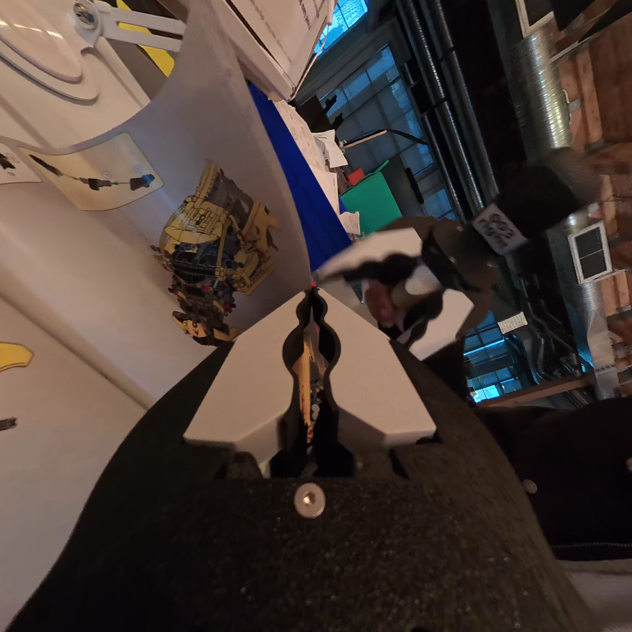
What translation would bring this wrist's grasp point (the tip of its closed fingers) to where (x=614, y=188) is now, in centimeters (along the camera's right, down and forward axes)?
(365.1, -155.2, 309.6)

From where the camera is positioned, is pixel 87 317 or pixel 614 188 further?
pixel 614 188

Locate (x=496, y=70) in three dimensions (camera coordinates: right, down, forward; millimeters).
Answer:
(2501, -3404, 3673)

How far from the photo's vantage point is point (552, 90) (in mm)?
2525

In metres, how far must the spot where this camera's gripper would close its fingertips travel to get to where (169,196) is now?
0.108

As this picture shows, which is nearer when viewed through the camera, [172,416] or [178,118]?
[172,416]

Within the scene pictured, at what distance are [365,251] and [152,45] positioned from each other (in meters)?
0.263

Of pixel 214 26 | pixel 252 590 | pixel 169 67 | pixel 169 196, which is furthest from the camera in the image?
pixel 169 67

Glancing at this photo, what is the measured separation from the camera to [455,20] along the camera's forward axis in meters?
3.804

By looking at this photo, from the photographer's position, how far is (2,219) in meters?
0.111

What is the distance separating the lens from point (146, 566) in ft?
0.137

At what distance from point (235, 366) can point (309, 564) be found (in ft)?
0.178

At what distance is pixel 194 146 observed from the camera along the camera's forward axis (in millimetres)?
141

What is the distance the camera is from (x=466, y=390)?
0.346 metres

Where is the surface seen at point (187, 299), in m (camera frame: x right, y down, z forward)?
(-0.088, -0.011, 0.182)

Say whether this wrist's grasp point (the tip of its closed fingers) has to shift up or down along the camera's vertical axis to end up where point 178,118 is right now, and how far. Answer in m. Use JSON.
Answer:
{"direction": "up", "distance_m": 0.086}

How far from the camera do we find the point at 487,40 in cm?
353.7

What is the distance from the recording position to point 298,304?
117mm

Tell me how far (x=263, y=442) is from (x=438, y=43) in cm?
626.8

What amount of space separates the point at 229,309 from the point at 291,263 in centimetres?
6.3

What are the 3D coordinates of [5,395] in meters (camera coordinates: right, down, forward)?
(-0.106, 0.027, 0.091)

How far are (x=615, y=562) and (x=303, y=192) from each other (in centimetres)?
56.1

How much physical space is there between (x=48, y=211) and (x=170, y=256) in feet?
0.202

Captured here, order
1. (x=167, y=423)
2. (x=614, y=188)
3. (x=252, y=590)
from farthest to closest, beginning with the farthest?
1. (x=614, y=188)
2. (x=167, y=423)
3. (x=252, y=590)

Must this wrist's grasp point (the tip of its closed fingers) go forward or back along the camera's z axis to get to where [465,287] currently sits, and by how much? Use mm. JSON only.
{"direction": "forward", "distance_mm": 65}

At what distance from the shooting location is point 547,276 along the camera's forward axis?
4.663 m

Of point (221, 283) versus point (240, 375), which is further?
point (221, 283)
